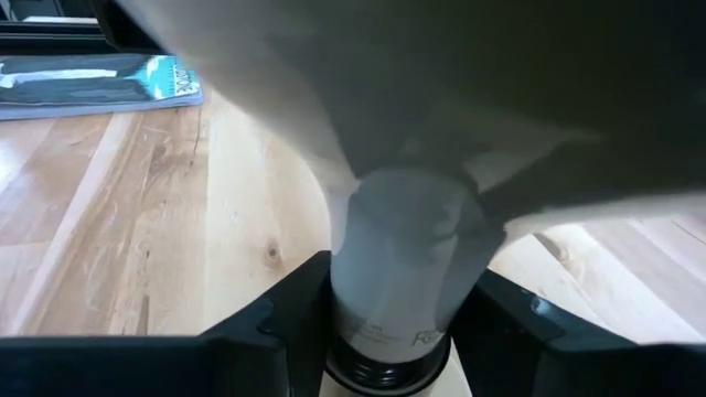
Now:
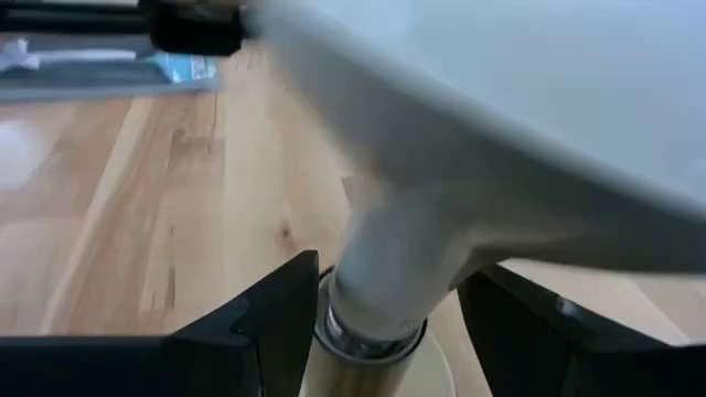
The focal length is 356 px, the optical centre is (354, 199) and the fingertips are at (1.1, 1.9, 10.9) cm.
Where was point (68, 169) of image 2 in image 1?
[37, 191]
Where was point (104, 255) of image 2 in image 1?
[70, 283]
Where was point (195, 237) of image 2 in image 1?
[173, 262]
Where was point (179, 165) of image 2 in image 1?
[158, 184]
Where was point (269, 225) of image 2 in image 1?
[256, 245]
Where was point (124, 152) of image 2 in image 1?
[99, 172]
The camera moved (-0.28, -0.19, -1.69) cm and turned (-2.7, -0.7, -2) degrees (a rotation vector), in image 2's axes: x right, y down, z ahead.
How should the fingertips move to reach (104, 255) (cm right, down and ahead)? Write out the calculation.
Match in image 1: (70, 283)
Lens distortion: small
Without the rotation = (70, 283) rotated by (2.7, 0.7, 2) degrees = (77, 255)
Shift in x = 77 - 104 = -27 px
Pixels from centre = 77 - 354 = -277 px
Depth = (focal length * move right - pixels from centre * move ahead) / shift = (356 * (-0.28) - (-277) * (-1.69)) / (-27) = (-99.68 - 468.13) / (-27) = -567.81 / (-27) = 21.0 cm
Right of the camera ~ -14.9 cm
Down from the camera ~ 3.4 cm
Offset = (right, down, depth) - fingertips = (-14.9, 3.4, 21.0) - (1.1, 1.9, 10.9) = (-16.0, 1.5, 10.1) cm
Between the fingers? no
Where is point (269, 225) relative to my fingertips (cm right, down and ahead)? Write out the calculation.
Match in image 1: (256, 245)
Lens distortion: small, but the point shifts too little to triangulate reliably
Depth by eye ~ 23.6 cm
Right of the camera = (x - centre x) * depth / focal length = (269 - 354) * 23.6 / 356 = -5.6 cm
Down from the camera = (y - centre y) * depth / focal length = (225 - 199) * 23.6 / 356 = 1.7 cm
Offset = (right, down, depth) - fingertips = (-5.6, 1.7, 23.6) - (1.1, 1.9, 10.9) = (-6.7, -0.2, 12.7) cm
Between the fingers? no
